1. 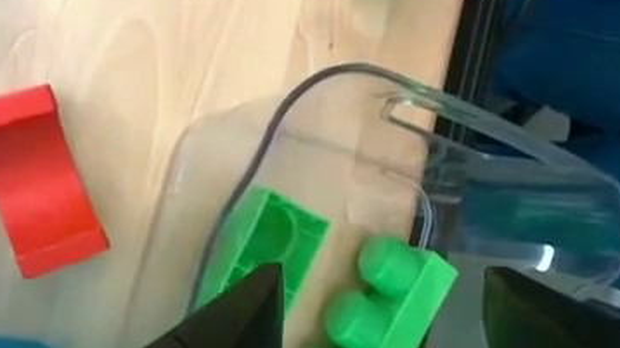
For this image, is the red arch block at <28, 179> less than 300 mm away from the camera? Yes.
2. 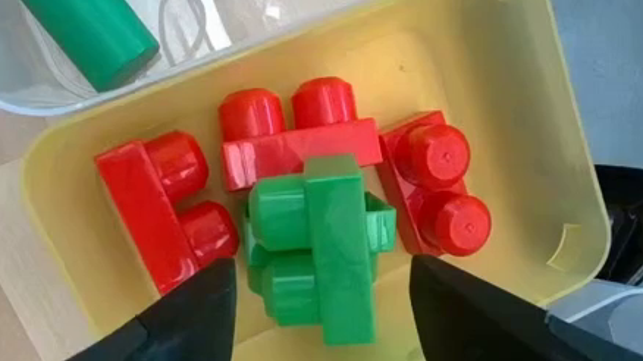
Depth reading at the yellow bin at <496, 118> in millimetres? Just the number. 220
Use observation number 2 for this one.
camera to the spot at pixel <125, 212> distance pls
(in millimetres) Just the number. 171
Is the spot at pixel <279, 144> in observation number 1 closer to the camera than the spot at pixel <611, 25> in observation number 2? Yes.
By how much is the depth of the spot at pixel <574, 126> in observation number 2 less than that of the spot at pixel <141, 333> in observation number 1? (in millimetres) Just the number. 50
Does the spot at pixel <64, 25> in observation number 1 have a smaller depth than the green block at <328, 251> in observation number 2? No.
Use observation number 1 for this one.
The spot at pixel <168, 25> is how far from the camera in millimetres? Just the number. 231
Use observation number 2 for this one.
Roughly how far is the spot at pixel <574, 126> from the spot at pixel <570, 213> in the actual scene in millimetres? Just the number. 38
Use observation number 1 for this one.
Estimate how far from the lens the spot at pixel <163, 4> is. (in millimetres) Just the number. 229
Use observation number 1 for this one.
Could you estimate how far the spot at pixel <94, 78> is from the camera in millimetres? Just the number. 219
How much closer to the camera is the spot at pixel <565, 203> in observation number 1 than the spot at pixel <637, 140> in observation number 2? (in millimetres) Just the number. 1142
